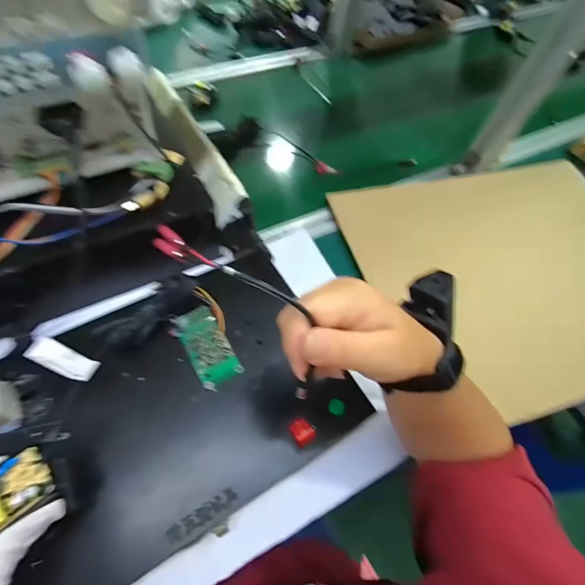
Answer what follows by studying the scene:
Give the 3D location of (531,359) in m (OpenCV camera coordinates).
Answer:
(0.463, 0.130, 0.697)

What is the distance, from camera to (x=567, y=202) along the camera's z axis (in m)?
0.63

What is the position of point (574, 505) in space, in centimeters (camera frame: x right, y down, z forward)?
(94.9, 72.0, 122.5)

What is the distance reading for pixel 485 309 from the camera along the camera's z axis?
0.78 meters

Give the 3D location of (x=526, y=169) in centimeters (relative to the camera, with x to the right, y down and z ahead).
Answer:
(46.3, -24.6, 70.5)

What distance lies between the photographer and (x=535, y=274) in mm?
668

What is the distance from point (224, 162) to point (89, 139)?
195 mm

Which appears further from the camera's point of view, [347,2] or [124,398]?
[347,2]

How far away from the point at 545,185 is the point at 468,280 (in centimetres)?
24.1

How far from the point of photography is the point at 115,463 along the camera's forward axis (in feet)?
0.99

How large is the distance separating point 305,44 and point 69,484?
0.95 m

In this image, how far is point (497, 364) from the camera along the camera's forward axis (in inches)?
30.58

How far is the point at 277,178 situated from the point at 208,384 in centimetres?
40.2

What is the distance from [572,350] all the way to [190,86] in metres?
0.84

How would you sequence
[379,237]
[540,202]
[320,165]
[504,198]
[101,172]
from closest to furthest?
[101,172] < [379,237] < [320,165] < [540,202] < [504,198]

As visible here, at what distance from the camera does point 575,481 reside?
3.972 feet

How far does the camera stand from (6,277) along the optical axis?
12.54 inches

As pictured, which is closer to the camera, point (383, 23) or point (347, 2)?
point (347, 2)

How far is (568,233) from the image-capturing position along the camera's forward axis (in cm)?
61.8

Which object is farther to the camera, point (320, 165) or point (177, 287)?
point (320, 165)

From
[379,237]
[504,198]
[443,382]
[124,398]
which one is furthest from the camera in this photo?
[504,198]

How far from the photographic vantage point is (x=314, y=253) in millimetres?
491

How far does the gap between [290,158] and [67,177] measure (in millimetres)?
372
